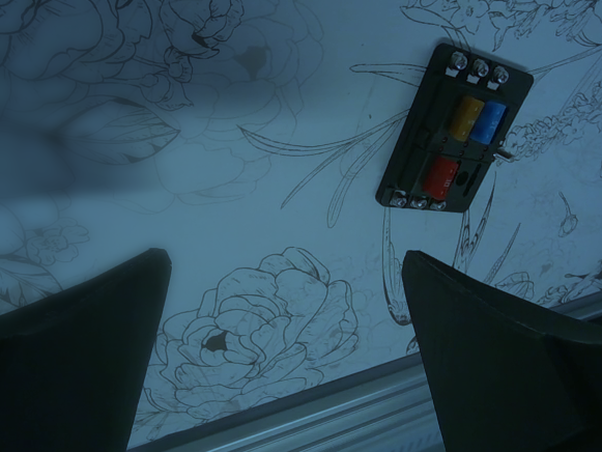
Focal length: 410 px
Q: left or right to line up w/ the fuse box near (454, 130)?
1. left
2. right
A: 2.
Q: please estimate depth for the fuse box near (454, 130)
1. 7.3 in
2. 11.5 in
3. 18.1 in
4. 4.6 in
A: 1.
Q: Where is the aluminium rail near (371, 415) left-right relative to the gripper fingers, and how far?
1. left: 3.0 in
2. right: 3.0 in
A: 2.
